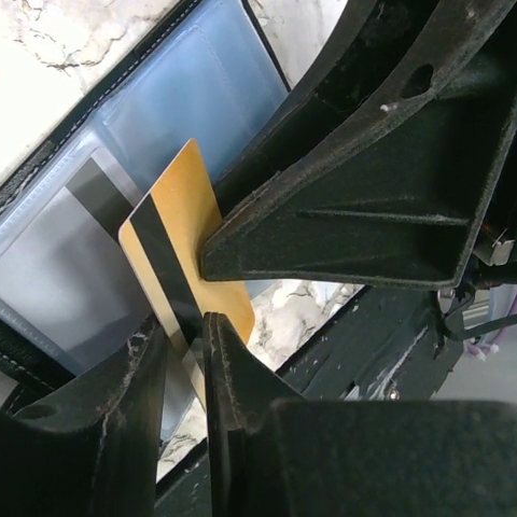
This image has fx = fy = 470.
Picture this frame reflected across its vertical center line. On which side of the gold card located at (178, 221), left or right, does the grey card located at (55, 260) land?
Right.
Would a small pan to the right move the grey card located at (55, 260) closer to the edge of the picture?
Yes.
